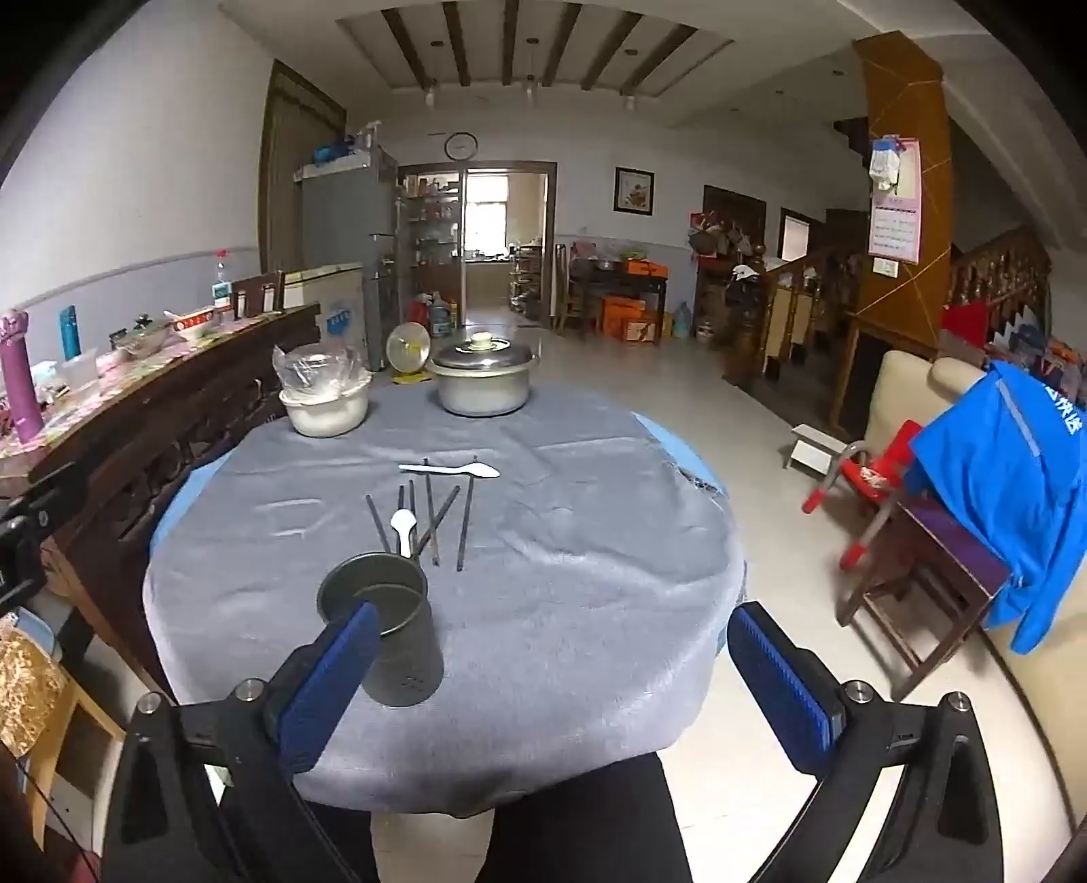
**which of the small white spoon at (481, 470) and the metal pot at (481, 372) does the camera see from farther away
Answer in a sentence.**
Of the small white spoon at (481, 470) and the metal pot at (481, 372), the more distant from the viewpoint is the metal pot.

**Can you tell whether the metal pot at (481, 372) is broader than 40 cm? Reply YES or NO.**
NO

